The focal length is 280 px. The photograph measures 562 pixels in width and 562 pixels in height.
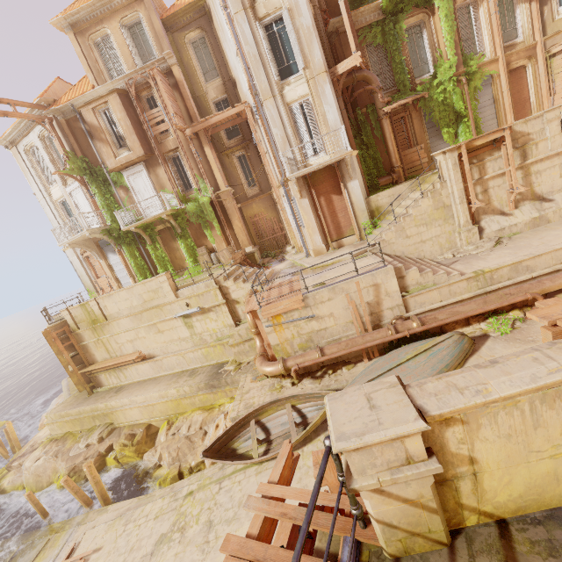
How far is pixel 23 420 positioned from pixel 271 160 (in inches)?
1408

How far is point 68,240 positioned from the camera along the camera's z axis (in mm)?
19109

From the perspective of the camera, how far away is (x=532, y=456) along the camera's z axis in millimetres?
1991

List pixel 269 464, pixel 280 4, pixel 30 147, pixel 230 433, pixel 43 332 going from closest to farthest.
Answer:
pixel 269 464
pixel 230 433
pixel 280 4
pixel 43 332
pixel 30 147

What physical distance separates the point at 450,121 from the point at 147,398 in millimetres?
23229

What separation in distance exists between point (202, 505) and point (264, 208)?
17.2 m

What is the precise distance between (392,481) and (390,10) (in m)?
20.8

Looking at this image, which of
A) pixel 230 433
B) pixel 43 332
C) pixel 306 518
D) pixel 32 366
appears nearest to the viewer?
pixel 306 518

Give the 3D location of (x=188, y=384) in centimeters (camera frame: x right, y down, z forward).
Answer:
(-486, 542, 1475)

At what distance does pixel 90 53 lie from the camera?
17.3m

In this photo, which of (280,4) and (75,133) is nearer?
(280,4)

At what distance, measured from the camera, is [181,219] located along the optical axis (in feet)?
63.7

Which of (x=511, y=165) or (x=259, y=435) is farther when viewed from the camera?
(x=511, y=165)

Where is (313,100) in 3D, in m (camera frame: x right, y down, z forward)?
(1.65, -9.04, 14.08)

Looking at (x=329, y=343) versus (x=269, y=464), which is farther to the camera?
(x=329, y=343)

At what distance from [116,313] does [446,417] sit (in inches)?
724

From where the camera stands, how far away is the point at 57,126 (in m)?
18.3

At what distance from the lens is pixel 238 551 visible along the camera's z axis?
2496 millimetres

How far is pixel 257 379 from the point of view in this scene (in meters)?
12.6

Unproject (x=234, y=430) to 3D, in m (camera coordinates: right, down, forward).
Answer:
(-1.76, 5.70, 10.70)

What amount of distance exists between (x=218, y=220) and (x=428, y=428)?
19.5 metres

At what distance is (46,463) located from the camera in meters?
16.0

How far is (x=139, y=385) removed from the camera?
17.0 m
